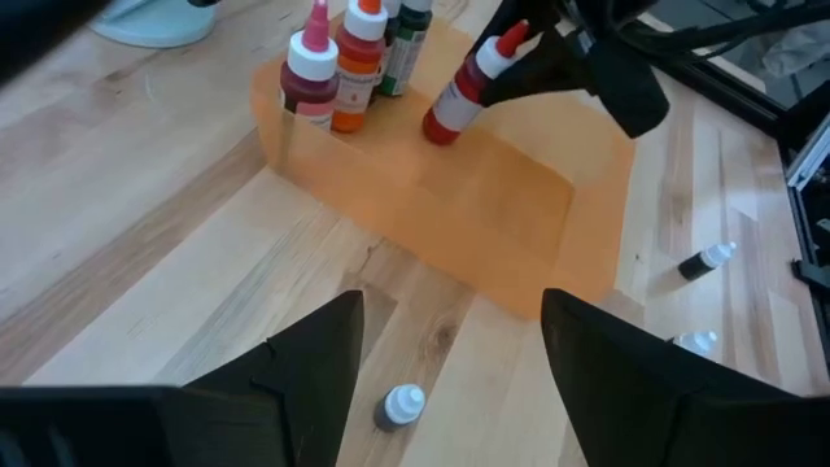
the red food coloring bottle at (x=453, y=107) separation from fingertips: 25.4 cm
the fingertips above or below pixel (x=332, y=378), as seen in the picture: above
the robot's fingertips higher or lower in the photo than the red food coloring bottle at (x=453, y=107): lower
